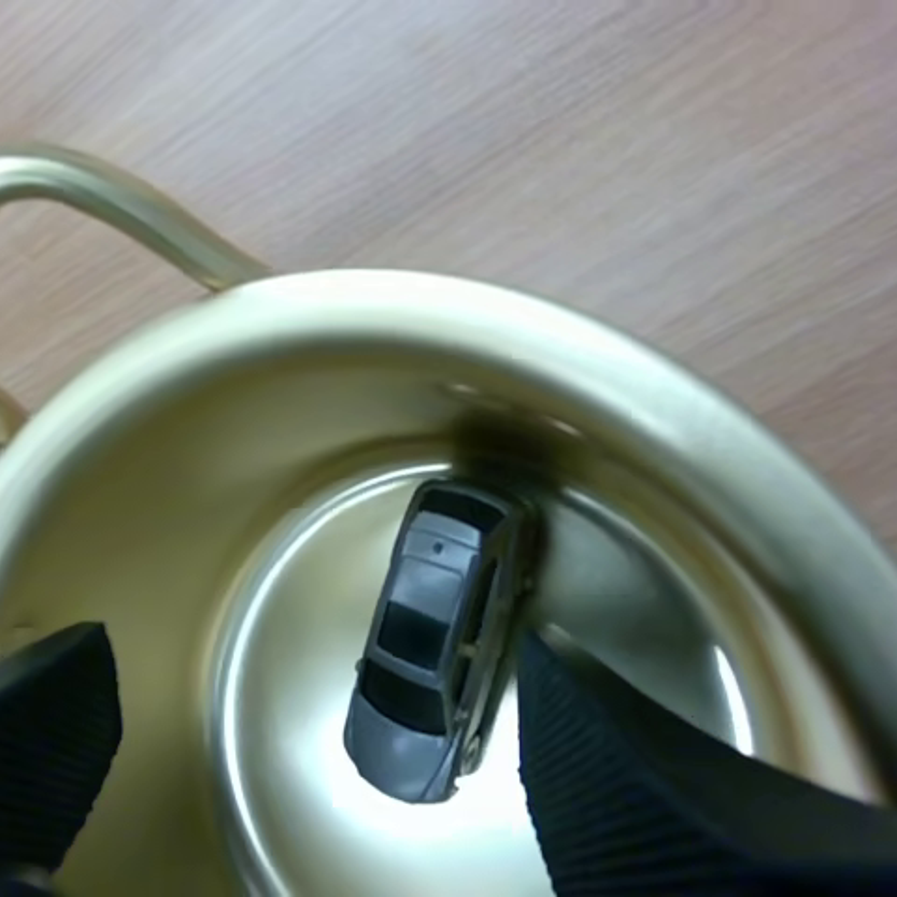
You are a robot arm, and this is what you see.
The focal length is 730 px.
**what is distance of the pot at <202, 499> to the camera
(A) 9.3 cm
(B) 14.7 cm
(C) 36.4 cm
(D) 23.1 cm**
(B)

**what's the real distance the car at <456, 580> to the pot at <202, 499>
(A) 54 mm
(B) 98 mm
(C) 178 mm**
(A)

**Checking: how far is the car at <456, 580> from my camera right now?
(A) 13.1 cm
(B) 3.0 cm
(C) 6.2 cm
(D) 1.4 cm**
(A)

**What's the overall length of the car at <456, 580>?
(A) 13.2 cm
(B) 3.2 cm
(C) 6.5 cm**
(C)

